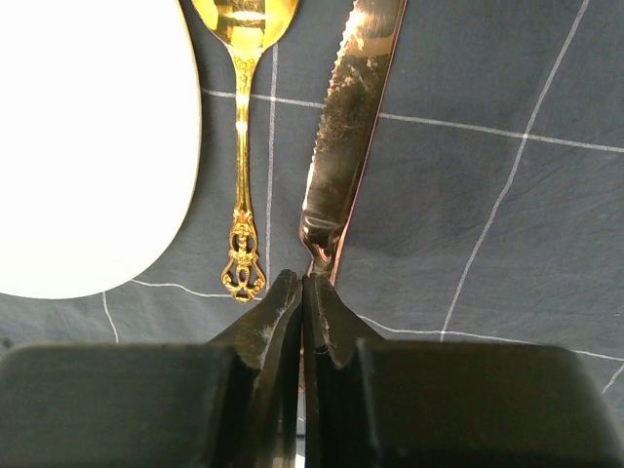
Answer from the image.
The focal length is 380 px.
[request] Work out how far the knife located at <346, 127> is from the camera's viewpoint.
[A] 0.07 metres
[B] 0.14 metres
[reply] B
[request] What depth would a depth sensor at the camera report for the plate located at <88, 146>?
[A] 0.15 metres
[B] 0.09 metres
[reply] A
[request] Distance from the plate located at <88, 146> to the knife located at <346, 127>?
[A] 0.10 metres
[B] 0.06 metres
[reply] A
